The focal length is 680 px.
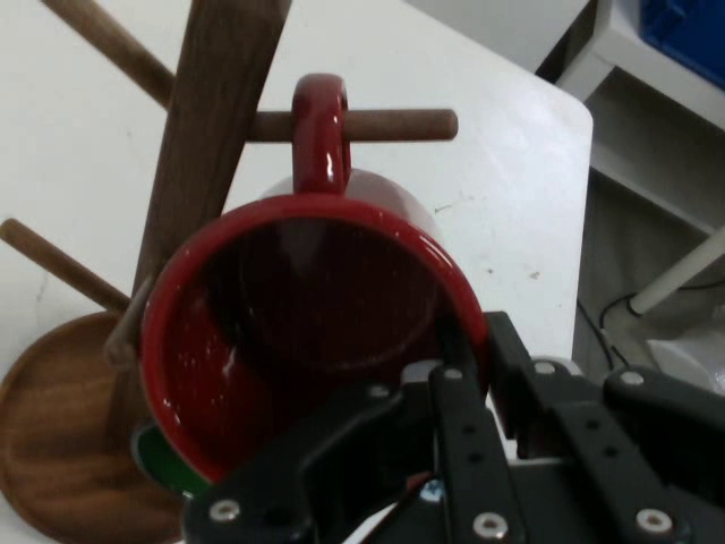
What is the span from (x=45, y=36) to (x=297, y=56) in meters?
0.210

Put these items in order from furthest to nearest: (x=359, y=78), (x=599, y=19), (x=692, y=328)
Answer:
1. (x=692, y=328)
2. (x=599, y=19)
3. (x=359, y=78)

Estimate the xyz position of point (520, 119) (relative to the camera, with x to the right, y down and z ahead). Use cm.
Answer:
(16.4, -15.8, 71.7)

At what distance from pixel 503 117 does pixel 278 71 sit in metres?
0.242

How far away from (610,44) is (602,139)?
250 millimetres

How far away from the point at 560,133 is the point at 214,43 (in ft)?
2.033

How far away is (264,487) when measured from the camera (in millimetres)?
112

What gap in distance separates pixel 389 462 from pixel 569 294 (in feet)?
1.635

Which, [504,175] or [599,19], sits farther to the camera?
[599,19]

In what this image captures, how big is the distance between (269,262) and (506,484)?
0.146 meters

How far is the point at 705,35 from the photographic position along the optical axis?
1086 mm

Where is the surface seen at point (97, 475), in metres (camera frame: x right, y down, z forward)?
(-0.140, 0.108, 0.365)

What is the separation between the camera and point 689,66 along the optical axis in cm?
113.3

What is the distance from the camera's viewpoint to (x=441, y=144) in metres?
0.644

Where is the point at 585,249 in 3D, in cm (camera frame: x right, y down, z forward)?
(47.5, -4.5, 147.3)

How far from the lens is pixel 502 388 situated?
0.521 ft

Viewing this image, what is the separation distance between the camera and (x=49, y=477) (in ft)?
1.169

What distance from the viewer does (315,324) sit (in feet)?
0.798

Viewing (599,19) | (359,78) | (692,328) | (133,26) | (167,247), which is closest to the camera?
(167,247)

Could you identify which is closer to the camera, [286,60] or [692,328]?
[286,60]

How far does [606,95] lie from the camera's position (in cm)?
144.4

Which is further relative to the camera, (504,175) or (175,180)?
(504,175)

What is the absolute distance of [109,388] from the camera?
389 mm
